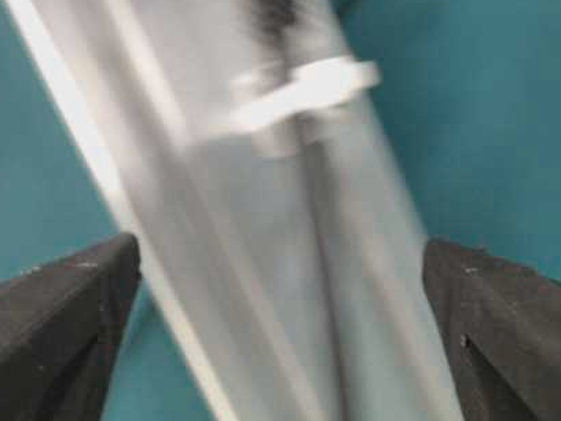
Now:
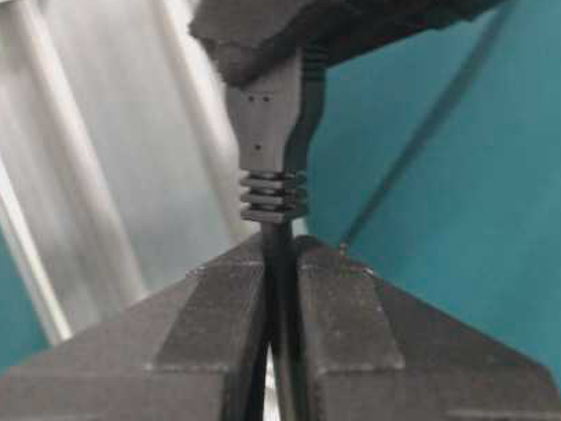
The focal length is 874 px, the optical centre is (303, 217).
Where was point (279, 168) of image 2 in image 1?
moved
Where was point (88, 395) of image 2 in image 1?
moved
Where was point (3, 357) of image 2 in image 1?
out of view
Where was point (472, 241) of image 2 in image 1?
out of view
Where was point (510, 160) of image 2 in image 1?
out of view
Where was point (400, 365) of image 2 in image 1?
on the gripper
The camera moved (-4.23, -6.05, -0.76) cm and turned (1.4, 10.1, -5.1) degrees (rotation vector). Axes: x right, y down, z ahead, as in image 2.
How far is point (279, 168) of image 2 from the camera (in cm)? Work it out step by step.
Match in image 1: it moved, so can't triangulate
Depth by eye: about 14.6 cm
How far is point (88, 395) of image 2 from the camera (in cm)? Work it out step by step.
Match in image 1: it moved, so can't triangulate
Depth by eye: about 7.7 cm
